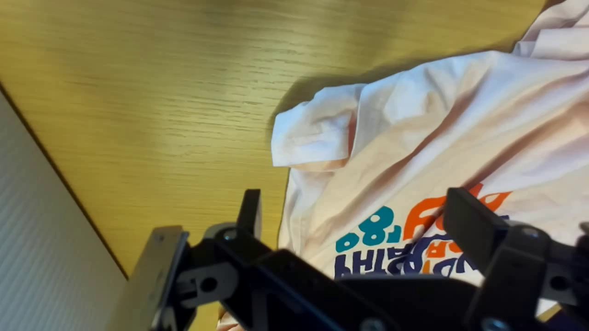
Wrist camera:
Camera distance of the pale pink t-shirt at <405, 147> in meters? Number only.

0.250

Camera distance of the white bin at <41, 238> in meters? Number only.

0.235

Camera distance of the surface at <440, 193> in meters? Number only.

0.302

Camera distance of the surface at <503, 67> in meters? Number only.

0.221

Camera distance of the surface at <27, 65> in meters? Number only.

0.207

Camera distance of the surface at <163, 309> in meters? Number only.

0.083

Taking the surface at <564, 46> as the closer one, how much farther is the surface at <100, 296> in meters? Number only.

0.076

I want to know how far the white bin at <41, 238> is from the surface at <100, 296>. Give it in meters. Number only.

0.091

